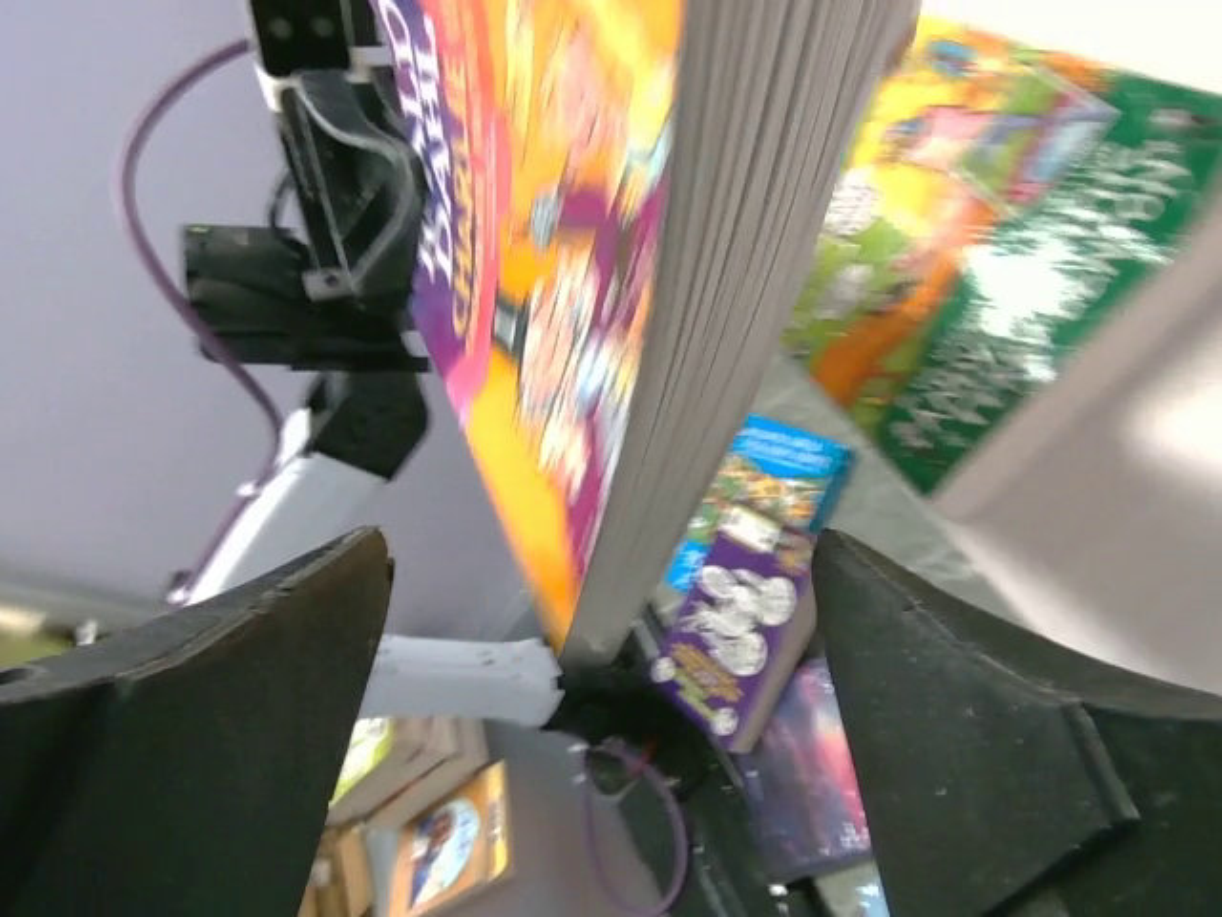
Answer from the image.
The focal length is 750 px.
length estimate for the purple book at column 736, row 640: 19 centimeters
distance from camera to the purple book at column 736, row 640: 68 centimeters
